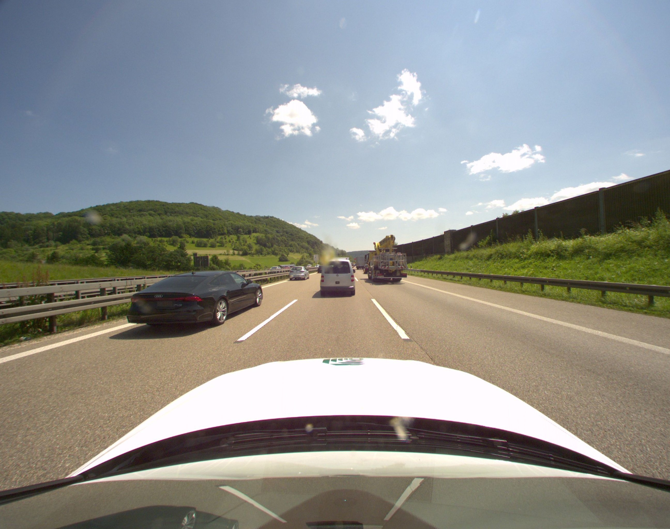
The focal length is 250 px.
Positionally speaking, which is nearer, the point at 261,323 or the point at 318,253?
the point at 261,323

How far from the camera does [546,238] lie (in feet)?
61.4

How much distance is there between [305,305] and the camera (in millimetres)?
9269

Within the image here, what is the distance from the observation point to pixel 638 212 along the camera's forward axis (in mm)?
13580

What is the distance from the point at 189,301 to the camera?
5329 millimetres

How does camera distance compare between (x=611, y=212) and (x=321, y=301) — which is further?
(x=611, y=212)

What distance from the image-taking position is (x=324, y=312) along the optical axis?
798 centimetres

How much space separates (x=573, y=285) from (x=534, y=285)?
2.50 metres

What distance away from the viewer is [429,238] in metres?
44.1

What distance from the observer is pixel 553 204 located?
1877 cm

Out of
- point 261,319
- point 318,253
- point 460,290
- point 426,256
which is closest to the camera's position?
point 261,319

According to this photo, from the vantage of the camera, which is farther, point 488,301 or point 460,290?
point 460,290

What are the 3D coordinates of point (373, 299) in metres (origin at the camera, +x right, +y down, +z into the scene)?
(1.47, 1.59, 10.98)

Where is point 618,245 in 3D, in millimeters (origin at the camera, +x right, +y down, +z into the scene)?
(13664, -866, 12289)

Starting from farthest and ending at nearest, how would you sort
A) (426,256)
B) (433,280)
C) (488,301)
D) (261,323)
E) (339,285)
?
(426,256), (433,280), (339,285), (488,301), (261,323)

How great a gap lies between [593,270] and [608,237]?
2773mm

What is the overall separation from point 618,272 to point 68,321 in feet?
67.6

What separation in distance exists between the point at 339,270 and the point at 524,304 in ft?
23.8

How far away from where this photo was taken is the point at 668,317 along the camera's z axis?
6369mm

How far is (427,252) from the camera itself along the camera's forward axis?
45321 mm

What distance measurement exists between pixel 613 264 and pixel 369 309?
1257 centimetres

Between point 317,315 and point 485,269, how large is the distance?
1948 centimetres

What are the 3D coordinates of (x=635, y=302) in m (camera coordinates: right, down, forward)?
(9.00, 1.20, 7.63)
